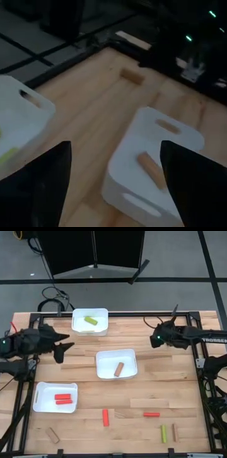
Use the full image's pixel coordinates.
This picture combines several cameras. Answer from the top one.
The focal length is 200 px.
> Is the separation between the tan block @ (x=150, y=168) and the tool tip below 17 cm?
no
